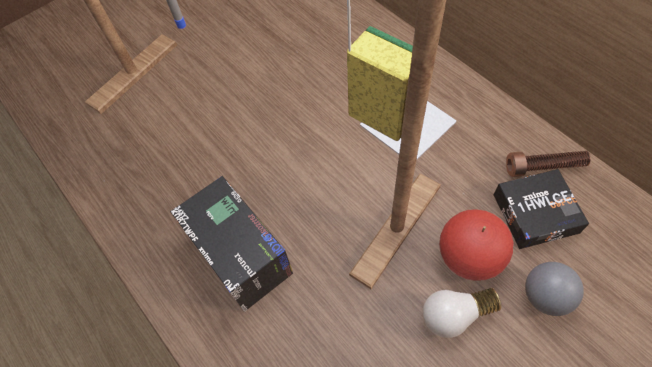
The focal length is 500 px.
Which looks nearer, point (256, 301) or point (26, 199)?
point (256, 301)

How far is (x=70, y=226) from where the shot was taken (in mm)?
1389

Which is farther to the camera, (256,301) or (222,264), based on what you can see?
(256,301)

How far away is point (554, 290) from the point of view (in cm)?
50.6

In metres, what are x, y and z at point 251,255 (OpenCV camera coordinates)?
(-0.078, 0.075, 0.522)

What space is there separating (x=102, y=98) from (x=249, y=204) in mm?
284

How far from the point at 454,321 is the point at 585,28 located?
627 millimetres

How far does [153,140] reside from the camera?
69.5 cm

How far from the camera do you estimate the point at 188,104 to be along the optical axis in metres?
0.72

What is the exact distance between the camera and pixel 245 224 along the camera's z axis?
0.54 m

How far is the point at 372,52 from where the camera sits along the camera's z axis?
0.39 meters

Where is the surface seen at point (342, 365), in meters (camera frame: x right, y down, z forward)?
(0.018, 0.194, 0.533)

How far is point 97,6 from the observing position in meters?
0.64

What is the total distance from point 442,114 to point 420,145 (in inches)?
2.42

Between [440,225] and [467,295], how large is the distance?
105mm

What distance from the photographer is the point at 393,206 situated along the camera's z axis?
21.46 inches
